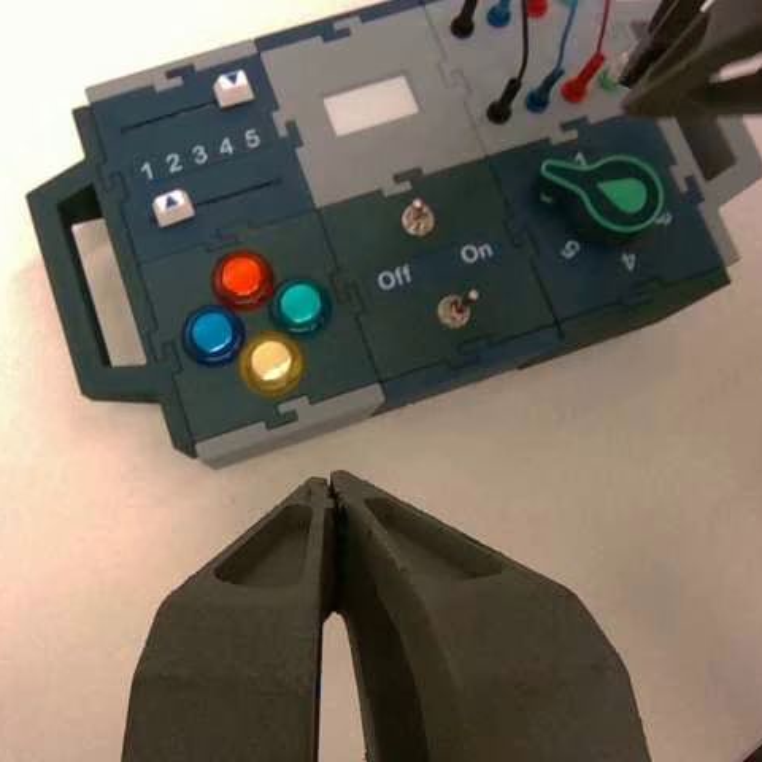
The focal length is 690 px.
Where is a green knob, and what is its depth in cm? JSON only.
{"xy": [605, 191], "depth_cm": 34.6}
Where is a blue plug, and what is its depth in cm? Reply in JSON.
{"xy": [540, 96], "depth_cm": 36.9}
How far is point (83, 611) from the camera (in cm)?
41.5
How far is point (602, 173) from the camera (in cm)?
34.8
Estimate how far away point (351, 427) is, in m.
0.433
